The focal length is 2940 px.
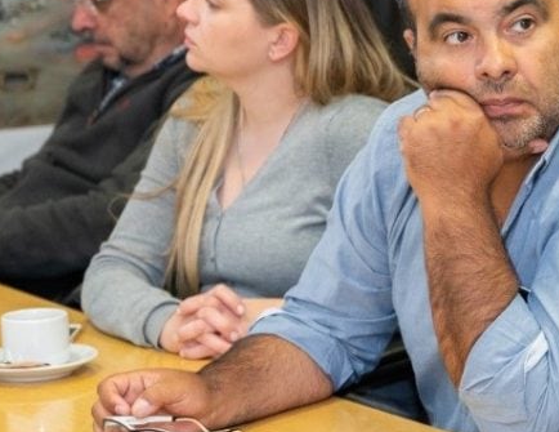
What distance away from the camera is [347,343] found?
3765mm

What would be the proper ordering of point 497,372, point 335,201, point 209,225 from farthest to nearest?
point 209,225, point 335,201, point 497,372

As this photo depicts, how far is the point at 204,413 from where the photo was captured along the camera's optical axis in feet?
11.0

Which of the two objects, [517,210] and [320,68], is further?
[320,68]

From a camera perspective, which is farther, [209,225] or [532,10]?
[209,225]

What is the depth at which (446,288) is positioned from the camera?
3.25 metres

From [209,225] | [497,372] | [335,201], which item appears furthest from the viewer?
[209,225]

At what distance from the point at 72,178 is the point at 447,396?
238 centimetres

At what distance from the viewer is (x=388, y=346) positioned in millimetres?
4230

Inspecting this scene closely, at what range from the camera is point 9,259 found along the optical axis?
537 centimetres

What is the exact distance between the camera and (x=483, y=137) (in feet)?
11.1

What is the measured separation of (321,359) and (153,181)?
1.20 metres

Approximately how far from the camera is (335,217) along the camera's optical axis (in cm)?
385

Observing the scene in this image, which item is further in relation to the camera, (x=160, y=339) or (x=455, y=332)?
(x=160, y=339)

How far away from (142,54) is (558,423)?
9.60ft

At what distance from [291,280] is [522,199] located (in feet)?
3.86

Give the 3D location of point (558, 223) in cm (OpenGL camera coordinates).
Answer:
(32, -1, -335)

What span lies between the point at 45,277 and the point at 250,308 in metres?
1.34

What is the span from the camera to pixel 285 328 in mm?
3738

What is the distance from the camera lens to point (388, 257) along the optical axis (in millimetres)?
3734

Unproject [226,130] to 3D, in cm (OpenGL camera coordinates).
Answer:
(-9, 14, -472)

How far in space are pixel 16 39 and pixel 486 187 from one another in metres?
3.50

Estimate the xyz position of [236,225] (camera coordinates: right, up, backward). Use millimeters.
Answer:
(-67, -14, -4593)
